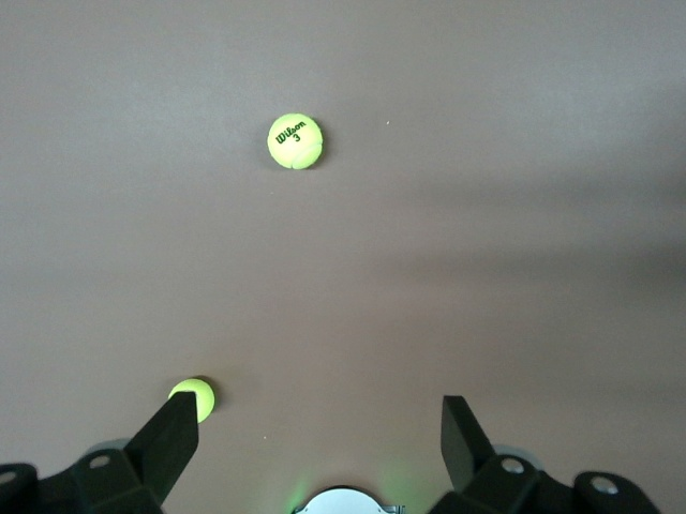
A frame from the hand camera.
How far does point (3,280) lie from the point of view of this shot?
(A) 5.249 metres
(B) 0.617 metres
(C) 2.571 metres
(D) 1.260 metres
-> (B) 0.617 metres
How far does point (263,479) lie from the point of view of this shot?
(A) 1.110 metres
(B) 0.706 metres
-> (B) 0.706 metres
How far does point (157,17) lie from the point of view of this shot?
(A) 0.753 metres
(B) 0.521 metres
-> (B) 0.521 metres
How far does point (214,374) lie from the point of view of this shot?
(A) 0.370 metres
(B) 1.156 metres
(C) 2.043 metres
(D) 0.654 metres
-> (D) 0.654 metres
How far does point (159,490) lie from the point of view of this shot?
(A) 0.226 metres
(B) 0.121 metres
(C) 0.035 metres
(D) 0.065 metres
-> (B) 0.121 metres
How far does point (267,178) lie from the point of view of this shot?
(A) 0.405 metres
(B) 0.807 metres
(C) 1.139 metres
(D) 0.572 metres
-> (D) 0.572 metres
